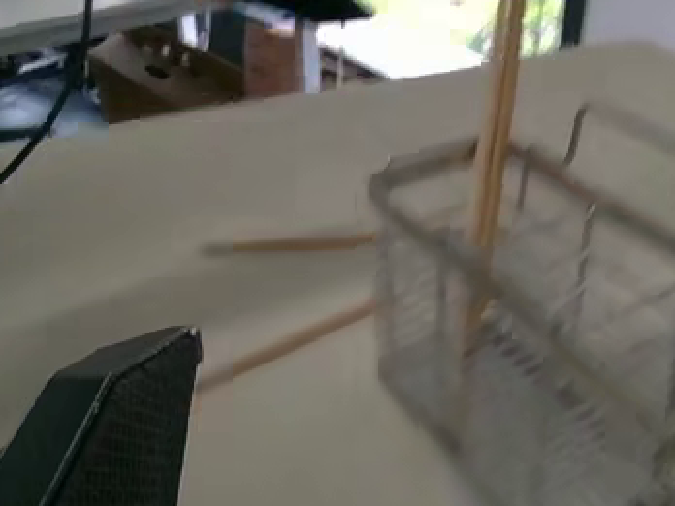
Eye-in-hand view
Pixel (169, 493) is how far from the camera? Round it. around 0.09 m
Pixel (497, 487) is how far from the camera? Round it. around 0.36 m
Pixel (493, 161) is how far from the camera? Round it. around 0.38 m
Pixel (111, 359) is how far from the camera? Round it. around 0.08 m
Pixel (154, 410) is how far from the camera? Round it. around 0.08 m
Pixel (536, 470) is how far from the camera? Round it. around 0.34 m
